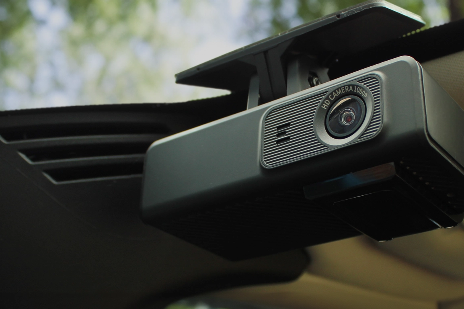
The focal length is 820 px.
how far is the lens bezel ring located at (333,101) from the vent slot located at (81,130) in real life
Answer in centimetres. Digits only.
11.5
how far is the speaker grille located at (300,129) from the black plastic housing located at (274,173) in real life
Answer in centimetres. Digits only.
1.6
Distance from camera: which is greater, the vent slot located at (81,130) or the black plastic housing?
vent slot
